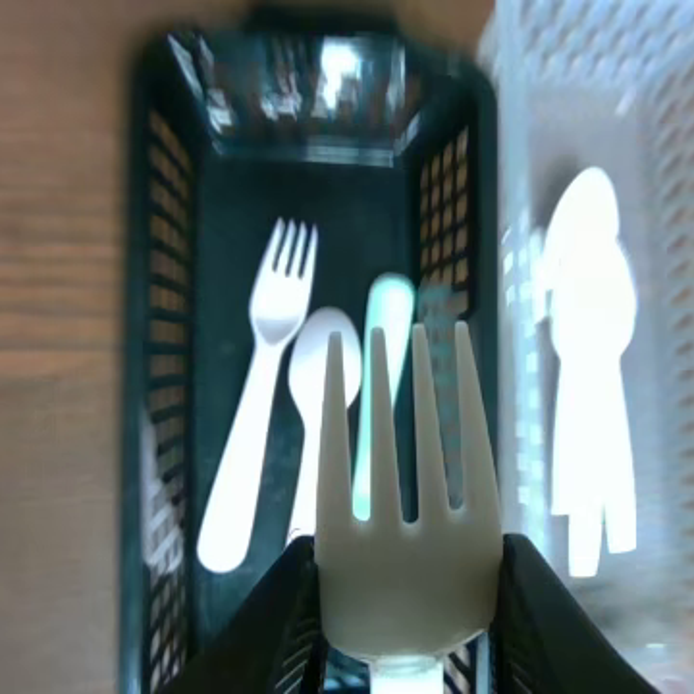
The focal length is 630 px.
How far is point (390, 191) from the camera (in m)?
0.303
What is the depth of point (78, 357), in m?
0.277
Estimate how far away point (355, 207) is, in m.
0.299
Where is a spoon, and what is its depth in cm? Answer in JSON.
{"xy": [309, 346], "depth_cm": 29.0}
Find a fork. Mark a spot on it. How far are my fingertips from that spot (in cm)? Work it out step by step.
Where the fingertips would meet: pixel (387, 570), depth ≈ 9.5 cm
Fork: pixel (288, 261), depth ≈ 29.0 cm
Forward = object depth - fingertip depth = 29.0 - 9.5 = 19.5 cm
Right of the fingertips ≈ -4.8 cm
Down from the fingertips ≈ -7.4 cm
Total distance = sqrt(forward^2 + right^2 + down^2) = sqrt(19.5^2 + (-4.8)^2 + (-7.4)^2) = 21.4 cm
